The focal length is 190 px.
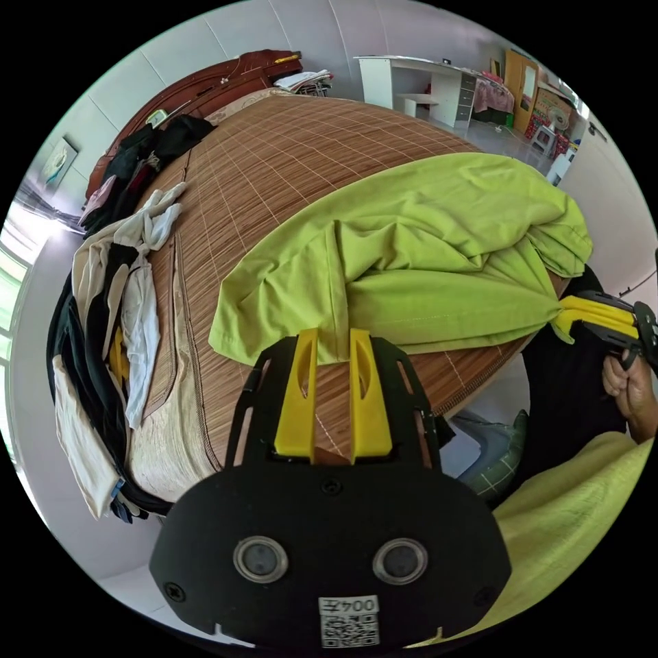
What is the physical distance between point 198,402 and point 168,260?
1.188 ft

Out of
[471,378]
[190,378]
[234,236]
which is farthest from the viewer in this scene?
[234,236]

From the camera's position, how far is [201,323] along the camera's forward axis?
0.897ft

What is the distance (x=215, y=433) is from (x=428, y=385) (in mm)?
252

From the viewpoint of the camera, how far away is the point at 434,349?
17.8 cm

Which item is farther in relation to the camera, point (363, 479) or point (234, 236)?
point (234, 236)

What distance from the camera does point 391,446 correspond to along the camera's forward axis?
0.061 metres

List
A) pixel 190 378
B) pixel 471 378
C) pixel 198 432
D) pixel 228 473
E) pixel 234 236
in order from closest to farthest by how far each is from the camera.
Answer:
pixel 228 473
pixel 471 378
pixel 198 432
pixel 190 378
pixel 234 236

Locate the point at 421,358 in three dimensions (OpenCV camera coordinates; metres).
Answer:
(0.091, 0.023, 0.184)

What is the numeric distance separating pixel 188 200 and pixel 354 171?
1.630ft

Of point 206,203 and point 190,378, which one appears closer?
point 190,378

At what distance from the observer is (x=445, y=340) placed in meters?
0.177

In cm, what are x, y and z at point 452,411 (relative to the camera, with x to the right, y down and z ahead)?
(12.1, 7.7, 16.4)

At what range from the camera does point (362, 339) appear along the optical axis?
0.111 meters

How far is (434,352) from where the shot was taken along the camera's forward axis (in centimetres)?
18.1

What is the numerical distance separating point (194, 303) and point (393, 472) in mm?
369

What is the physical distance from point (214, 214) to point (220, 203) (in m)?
0.033

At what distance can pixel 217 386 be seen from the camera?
22.8cm

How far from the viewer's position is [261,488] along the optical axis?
4.4 cm

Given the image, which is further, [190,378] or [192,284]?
[192,284]

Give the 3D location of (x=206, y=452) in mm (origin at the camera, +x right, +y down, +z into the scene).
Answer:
(-158, 147, 187)

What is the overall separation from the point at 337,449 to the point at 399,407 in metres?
0.130

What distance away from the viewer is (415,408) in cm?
7.5
